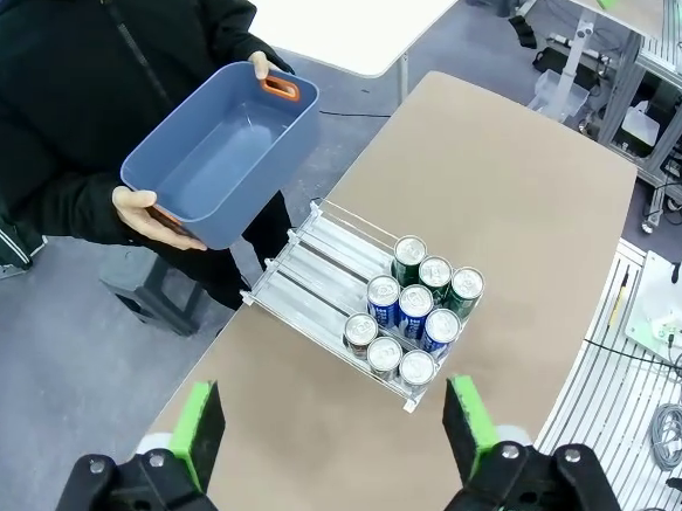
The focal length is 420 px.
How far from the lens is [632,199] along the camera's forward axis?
177.5 centimetres

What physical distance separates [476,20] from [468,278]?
8.499ft

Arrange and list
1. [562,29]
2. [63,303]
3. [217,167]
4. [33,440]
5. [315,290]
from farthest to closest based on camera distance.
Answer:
[562,29]
[63,303]
[33,440]
[315,290]
[217,167]

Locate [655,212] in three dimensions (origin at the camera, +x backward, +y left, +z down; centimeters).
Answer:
(-164.1, -153.9, -21.0)

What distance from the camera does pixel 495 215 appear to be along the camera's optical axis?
822 millimetres

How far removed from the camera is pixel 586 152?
866 millimetres

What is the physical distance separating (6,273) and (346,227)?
229.5cm

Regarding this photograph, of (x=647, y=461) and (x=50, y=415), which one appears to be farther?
(x=50, y=415)

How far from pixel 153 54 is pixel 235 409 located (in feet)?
2.049

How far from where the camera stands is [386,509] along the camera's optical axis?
611 mm

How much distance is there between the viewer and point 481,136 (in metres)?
0.912

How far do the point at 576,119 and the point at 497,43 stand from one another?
0.756 m

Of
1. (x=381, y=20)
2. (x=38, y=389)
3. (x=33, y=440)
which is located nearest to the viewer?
(x=381, y=20)

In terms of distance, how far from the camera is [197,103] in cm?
61.1

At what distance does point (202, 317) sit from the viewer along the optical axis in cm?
174.3

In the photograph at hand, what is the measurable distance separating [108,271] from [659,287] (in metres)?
1.736

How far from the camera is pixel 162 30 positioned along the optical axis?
0.558 m

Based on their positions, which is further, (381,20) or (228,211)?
(381,20)

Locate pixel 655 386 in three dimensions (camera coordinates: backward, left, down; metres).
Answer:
(-0.739, -0.724, 0.300)

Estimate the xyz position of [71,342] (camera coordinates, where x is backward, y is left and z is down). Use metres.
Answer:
(-1.750, 1.326, 0.429)

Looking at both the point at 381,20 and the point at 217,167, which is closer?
the point at 217,167

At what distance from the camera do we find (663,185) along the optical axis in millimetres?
1626

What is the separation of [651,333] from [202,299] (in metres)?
1.662
